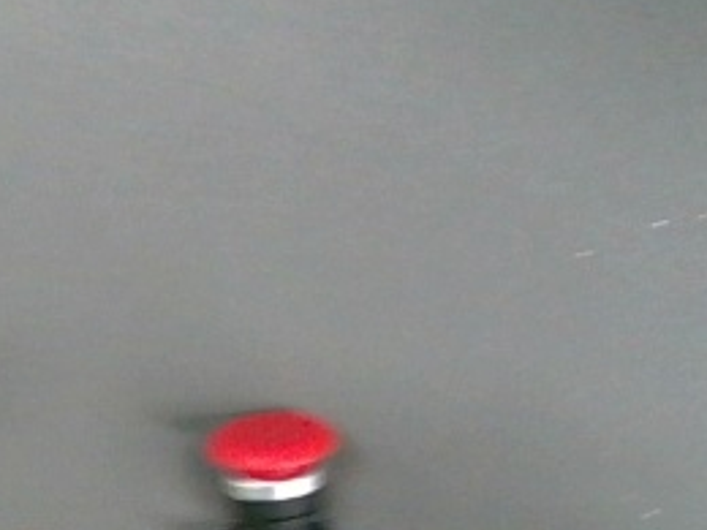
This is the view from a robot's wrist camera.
Operator: What's the camera's distance to the spot at pixel x=229, y=202?
A) 720 mm B) 329 mm
Robot: B
Operator: Judge whether the spot at pixel x=675, y=371 lies more than 690 mm away from the camera.
A) No B) Yes
Robot: A
Operator: What's the range from the camera to the spot at pixel x=542, y=430?
A) 172 mm B) 122 mm C) 244 mm D) 346 mm
Robot: D
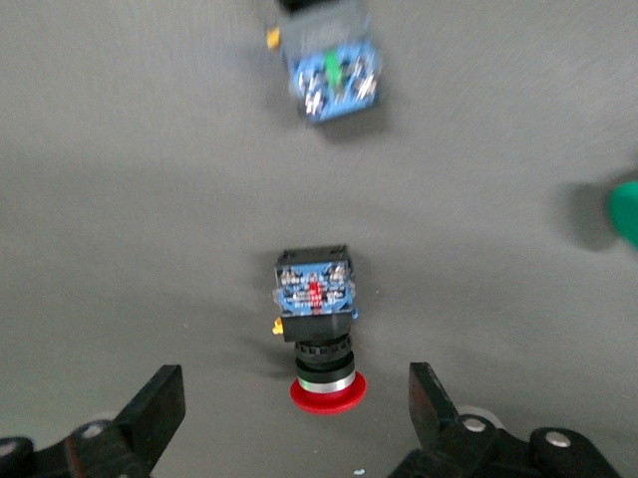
Operator: What's the camera's distance to the spot at pixel x=517, y=205?
A) 181 mm B) 286 mm
Robot: A
Operator: Judge whether the spot at pixel x=429, y=85 lies more than 100 mm away from the camera.
A) Yes B) No
Robot: A
Operator: What's the range from the camera to the spot at pixel x=119, y=219?
A) 337 mm B) 112 mm C) 584 mm D) 194 mm
Robot: D
